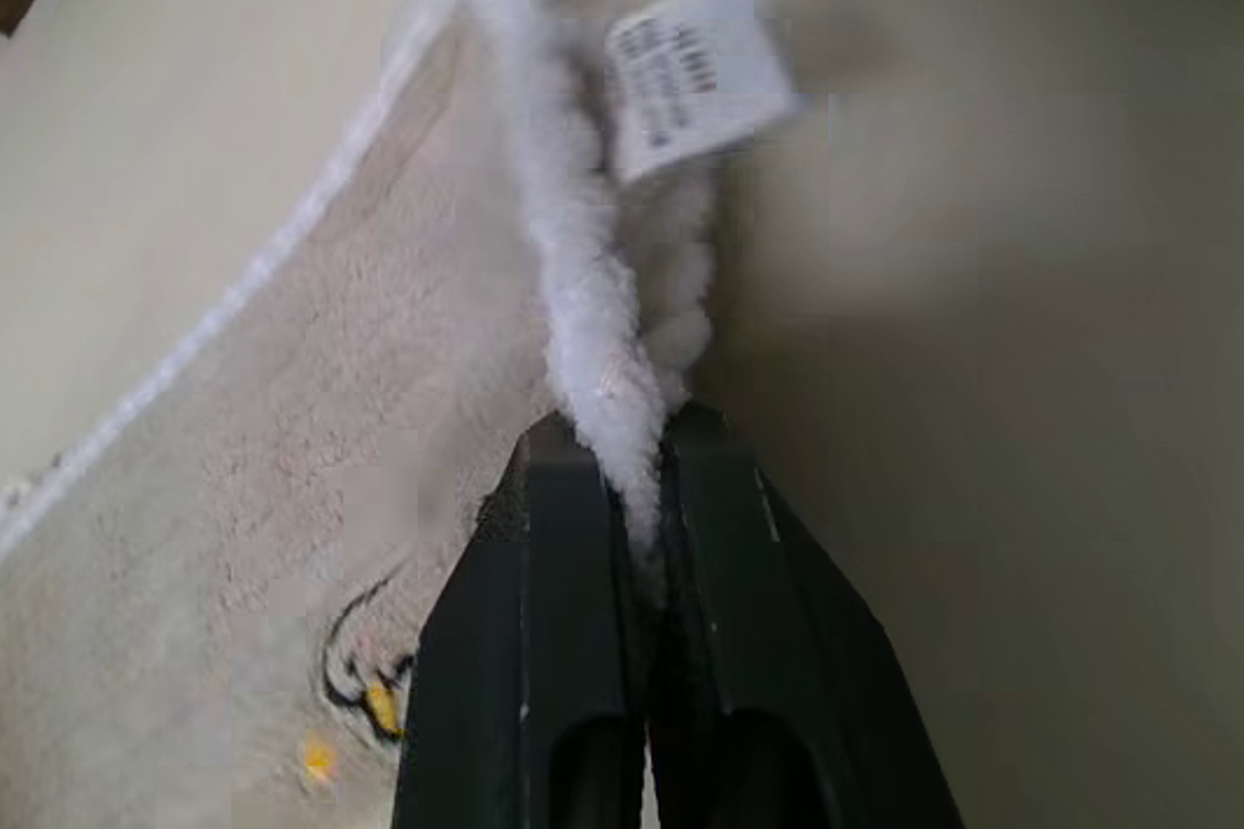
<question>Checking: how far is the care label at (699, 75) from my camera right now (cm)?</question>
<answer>9.6</answer>
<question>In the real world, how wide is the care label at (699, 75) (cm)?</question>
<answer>1.8</answer>
